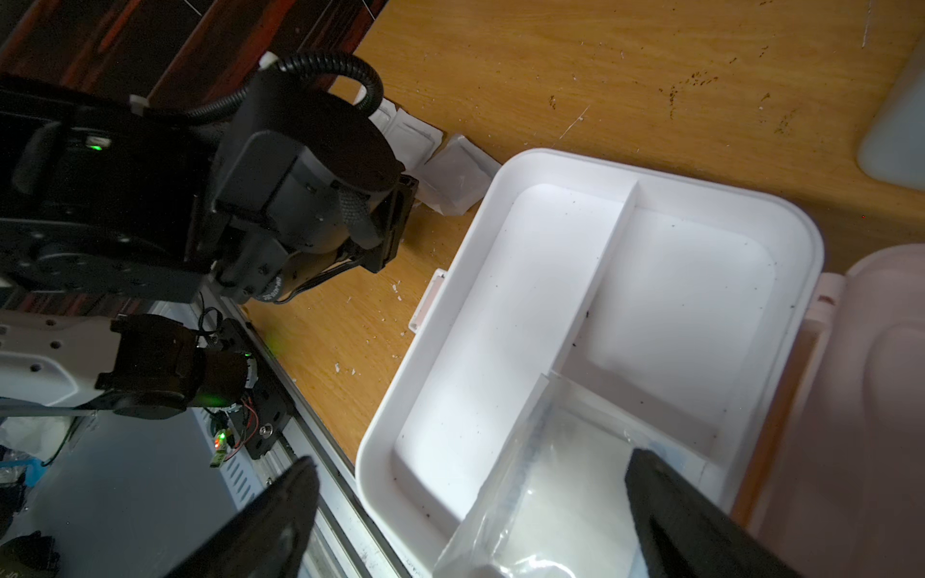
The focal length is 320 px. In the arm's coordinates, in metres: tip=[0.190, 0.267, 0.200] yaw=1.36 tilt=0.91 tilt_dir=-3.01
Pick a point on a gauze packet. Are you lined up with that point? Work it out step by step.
Gauze packet: pixel (550, 476)
Spot straight below the gripper: (530, 452)
Gap right in the picture ≈ 0.007 m
Gap up in the picture ≈ -0.011 m
Picture right, in the arm's axes = (cos(yaw), sin(yaw)) = (cos(1.36), sin(1.36)) = (0.209, 0.978)
Picture up, in the arm's axes = (-sin(yaw), cos(yaw)) = (-0.978, 0.209)
Move = gap right × picture right + gap up × picture up = 0.007 × (0.209, 0.978) + (-0.011) × (-0.978, 0.209) = (0.012, 0.005) m
Target = tip + move = (0.190, 0.267) + (0.012, 0.005) = (0.202, 0.272) m
Distance to move = √(0.012² + 0.005²) = 0.013 m
Lined up (within 0.02 m)? 0.013 < 0.02, so yes
